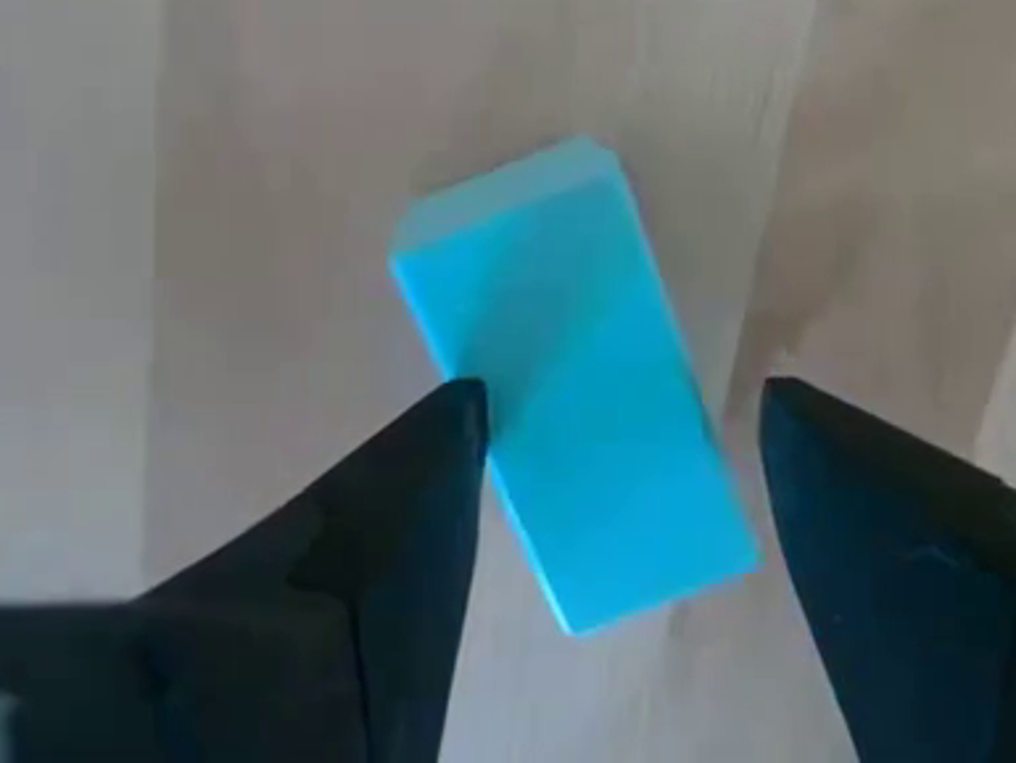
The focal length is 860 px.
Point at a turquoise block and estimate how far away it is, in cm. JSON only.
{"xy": [523, 262], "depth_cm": 10.5}
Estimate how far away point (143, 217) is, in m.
0.120
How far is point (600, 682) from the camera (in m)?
0.150
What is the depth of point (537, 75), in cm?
11.9
